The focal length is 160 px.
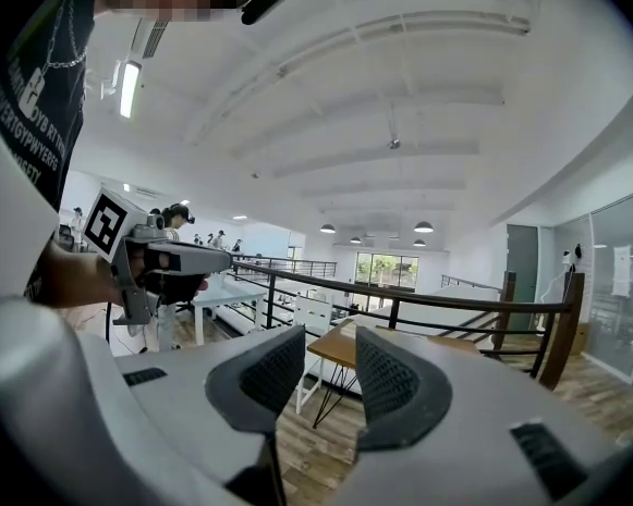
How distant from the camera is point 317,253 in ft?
21.70

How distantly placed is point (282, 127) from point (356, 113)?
5.389ft

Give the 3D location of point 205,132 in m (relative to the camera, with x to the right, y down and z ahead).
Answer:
(-2.417, -2.559, 2.655)

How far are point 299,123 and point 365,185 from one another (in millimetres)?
3103

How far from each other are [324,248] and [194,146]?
555.7cm

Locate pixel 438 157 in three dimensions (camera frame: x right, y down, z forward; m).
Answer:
(2.842, -2.249, 2.923)

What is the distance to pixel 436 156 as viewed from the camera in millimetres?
2902

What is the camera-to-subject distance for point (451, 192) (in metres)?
4.01

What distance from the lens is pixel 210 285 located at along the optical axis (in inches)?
73.15

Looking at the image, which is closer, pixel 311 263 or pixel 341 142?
pixel 341 142

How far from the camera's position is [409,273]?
6129mm

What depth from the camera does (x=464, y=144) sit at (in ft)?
7.50

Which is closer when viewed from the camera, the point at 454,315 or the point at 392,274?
the point at 454,315

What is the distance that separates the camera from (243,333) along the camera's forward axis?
209.3 centimetres

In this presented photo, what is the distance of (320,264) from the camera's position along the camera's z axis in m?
6.64

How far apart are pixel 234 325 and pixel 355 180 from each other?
5063 mm

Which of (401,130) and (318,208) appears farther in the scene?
(318,208)

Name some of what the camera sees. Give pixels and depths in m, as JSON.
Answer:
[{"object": "black railing", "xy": [431, 300], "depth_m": 1.089}]
